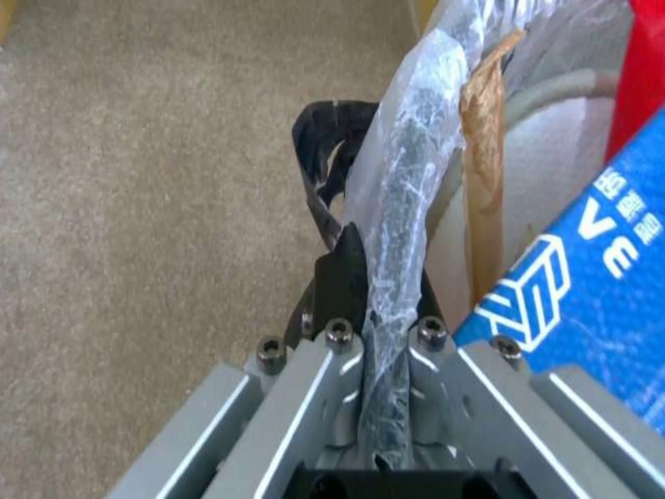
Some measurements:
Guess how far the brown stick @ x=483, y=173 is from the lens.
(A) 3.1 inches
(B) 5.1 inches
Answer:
B
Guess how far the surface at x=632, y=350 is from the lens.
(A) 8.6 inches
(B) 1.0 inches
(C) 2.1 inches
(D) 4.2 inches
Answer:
D
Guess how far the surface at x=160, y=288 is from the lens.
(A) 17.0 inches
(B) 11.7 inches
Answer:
A
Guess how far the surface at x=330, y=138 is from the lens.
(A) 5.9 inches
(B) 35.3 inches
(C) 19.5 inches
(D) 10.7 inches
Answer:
A
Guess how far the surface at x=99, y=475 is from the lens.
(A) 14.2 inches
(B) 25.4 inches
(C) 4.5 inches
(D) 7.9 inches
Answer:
A
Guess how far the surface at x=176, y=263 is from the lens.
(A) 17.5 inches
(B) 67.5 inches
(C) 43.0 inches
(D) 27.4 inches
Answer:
A
